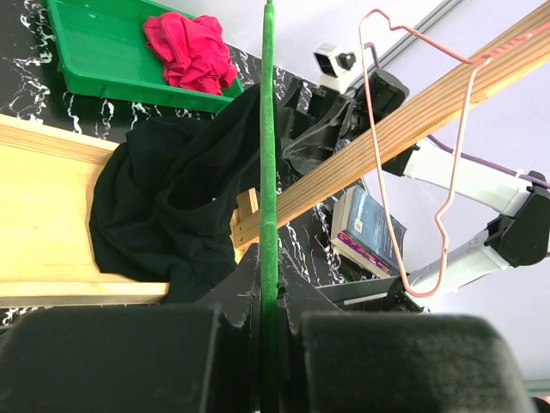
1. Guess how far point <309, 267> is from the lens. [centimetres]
Estimated at 75.1 centimetres.
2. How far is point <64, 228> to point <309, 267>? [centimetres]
Best guess: 48.0 centimetres.
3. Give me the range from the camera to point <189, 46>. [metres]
Depth: 0.692 metres.
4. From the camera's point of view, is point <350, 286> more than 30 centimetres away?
yes
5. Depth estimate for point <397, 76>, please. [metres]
1.114 metres.
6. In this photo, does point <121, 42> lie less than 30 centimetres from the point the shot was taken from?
no
